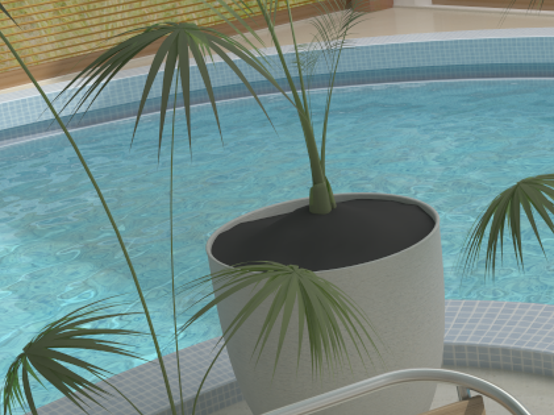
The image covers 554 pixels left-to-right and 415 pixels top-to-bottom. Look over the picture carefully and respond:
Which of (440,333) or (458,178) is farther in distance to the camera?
(458,178)

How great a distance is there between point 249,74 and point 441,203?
11.7 ft

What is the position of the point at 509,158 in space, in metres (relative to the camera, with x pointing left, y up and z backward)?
(-1.39, 0.29, -6.88)

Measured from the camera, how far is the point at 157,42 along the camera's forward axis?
35.0 feet

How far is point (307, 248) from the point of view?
10.3 ft

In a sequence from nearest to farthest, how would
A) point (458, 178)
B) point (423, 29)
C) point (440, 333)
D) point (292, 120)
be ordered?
point (440, 333)
point (458, 178)
point (292, 120)
point (423, 29)

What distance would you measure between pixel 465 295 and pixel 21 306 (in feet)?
6.93

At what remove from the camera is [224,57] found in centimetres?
212

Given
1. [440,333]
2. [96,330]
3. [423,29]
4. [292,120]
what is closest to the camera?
[96,330]

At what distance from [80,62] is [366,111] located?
300 centimetres

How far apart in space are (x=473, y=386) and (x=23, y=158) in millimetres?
6765

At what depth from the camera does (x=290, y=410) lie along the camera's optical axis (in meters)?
2.12

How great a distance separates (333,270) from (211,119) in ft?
19.9

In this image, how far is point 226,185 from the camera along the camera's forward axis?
7.16 metres

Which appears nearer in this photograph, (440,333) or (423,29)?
(440,333)

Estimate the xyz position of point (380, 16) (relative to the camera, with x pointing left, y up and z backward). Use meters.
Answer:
(-1.00, 1.83, -11.09)

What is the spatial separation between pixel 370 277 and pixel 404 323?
0.18 m

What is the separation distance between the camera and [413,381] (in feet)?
7.20

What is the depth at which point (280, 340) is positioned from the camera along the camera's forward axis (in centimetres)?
234

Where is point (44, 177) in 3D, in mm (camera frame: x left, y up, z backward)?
(1558, 210, -7948)

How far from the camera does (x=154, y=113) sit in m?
9.40

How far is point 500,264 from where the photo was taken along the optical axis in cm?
531

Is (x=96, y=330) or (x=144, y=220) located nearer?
(x=96, y=330)
